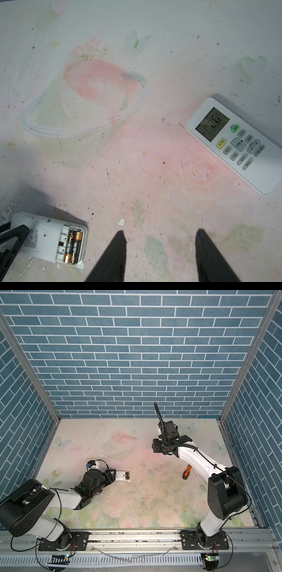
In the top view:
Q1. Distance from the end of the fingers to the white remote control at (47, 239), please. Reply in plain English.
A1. The white remote control at (47, 239) is located 26 centimeters from the end effector's fingertips.

